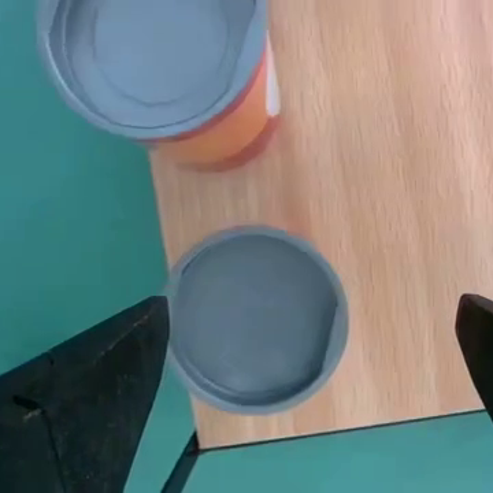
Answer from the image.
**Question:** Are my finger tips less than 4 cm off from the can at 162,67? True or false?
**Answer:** false

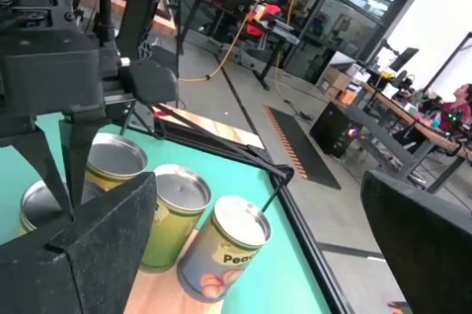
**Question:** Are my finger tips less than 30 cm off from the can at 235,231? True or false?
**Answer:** true

